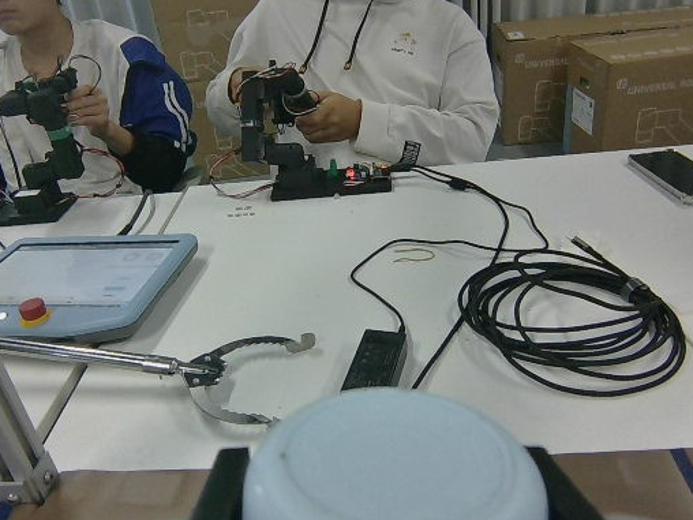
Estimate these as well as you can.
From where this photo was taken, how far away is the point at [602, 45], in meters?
2.499 m

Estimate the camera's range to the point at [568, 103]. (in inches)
106.4 in

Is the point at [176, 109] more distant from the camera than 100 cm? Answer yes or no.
yes

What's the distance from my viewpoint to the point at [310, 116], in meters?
1.166 m

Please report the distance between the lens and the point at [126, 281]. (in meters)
0.795 m

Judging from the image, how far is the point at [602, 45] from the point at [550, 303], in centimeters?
213.8 cm

